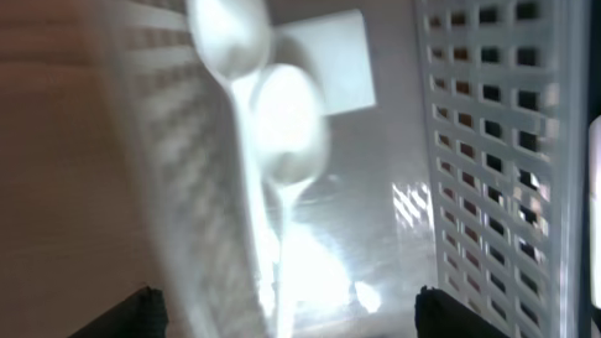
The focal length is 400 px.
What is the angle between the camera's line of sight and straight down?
approximately 18 deg
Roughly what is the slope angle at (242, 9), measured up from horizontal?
approximately 19 deg
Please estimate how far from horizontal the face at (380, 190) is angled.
approximately 0 deg
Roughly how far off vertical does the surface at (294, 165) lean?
approximately 87 deg
